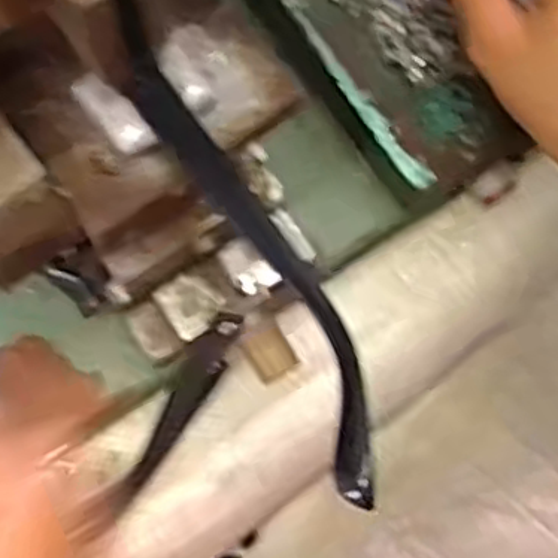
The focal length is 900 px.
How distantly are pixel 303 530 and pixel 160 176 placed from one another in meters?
0.326

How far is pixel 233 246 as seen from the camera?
0.397m

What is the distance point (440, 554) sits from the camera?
0.489m

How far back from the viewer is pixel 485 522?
49.9cm

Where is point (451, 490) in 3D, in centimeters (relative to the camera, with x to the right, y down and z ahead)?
(9.4, 11.5, 51.9)

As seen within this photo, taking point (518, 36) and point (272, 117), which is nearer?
point (272, 117)

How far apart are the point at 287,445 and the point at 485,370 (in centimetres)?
16.3

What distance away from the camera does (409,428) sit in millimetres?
550

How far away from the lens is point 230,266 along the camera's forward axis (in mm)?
395

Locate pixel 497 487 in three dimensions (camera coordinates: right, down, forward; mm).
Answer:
(118, 112, 512)

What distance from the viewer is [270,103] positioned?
27.6cm

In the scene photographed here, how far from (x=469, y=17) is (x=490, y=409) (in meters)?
0.254

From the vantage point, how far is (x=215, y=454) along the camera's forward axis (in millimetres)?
445

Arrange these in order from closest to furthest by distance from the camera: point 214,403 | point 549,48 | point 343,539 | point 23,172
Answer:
point 23,172, point 549,48, point 214,403, point 343,539

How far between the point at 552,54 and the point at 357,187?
116 mm

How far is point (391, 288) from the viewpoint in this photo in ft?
1.535

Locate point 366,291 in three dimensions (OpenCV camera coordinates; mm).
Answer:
(44, 6, 466)

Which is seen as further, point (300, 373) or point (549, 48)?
point (300, 373)

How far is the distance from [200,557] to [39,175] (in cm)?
25.1

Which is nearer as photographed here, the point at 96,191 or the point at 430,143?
the point at 96,191

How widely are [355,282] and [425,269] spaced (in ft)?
0.124

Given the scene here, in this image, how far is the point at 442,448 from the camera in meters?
0.537

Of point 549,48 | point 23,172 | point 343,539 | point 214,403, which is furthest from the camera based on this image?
point 343,539
